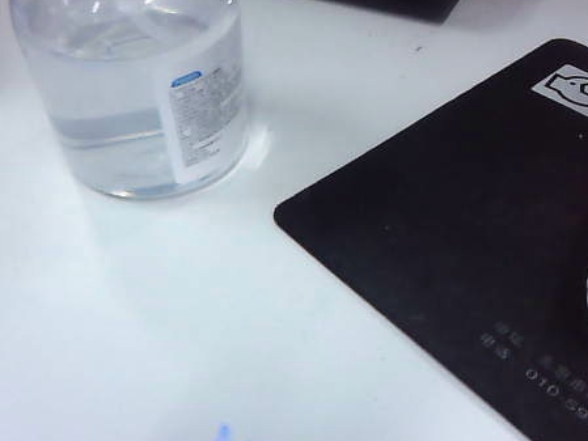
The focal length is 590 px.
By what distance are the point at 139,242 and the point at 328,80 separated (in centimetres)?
13.8

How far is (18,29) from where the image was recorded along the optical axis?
0.700 feet

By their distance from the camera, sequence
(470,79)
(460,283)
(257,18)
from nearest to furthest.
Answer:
1. (460,283)
2. (470,79)
3. (257,18)

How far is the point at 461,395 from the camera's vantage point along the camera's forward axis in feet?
0.62

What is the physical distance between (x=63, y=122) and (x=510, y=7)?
0.27 m

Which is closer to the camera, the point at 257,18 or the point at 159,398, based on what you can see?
the point at 159,398

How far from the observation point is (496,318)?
0.21 m

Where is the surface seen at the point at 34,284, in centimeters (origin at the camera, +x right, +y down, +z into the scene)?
(-9.8, 2.4, 22.2)

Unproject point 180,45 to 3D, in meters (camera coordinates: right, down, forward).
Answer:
(-0.039, -0.061, 0.208)

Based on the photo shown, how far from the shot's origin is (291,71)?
12.64 inches

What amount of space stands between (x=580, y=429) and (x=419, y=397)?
4.7cm

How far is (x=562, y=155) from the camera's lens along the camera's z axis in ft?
0.88

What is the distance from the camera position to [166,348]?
0.20 m

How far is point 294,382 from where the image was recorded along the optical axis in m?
0.19

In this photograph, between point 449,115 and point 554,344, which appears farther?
point 449,115

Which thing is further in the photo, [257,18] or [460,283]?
[257,18]

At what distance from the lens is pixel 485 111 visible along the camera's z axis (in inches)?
11.44

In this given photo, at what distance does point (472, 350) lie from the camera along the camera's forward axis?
0.20 meters

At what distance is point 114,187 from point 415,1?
206 mm

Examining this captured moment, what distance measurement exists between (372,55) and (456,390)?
0.20 meters

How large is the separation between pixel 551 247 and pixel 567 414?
69mm

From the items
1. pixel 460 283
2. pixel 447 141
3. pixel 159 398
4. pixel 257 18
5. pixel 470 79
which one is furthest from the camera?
pixel 257 18

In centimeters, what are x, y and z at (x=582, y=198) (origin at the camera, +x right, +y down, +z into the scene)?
(11.7, -0.9, 24.7)
